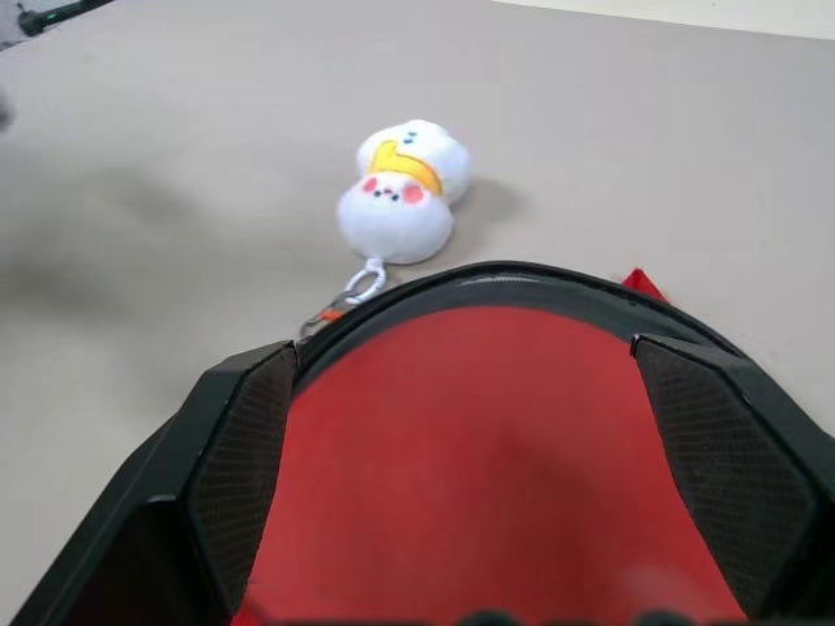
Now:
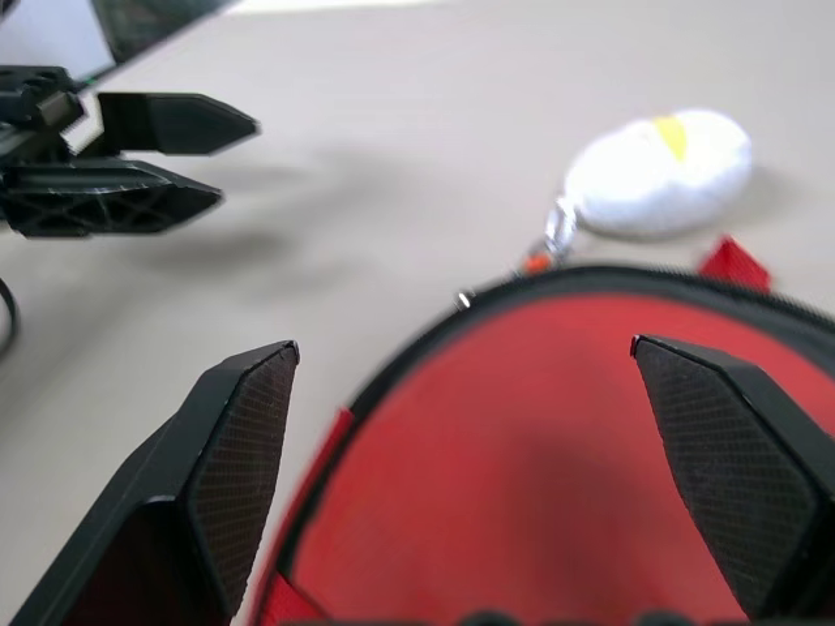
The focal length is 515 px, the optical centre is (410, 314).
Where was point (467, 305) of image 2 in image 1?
moved
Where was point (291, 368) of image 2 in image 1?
on the gripper
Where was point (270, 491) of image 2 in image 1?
on the gripper
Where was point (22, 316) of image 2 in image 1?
out of view
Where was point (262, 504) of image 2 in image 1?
on the gripper
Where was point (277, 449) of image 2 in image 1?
on the gripper
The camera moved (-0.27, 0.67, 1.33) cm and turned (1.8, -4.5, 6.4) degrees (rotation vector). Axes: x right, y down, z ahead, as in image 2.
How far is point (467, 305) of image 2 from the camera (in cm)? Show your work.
In image 1: it moved, so can't triangulate
Estimated depth ~ 20.6 cm
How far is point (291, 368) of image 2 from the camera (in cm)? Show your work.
In image 1: it moves with the camera, so can't triangulate
Estimated depth ~ 10.4 cm
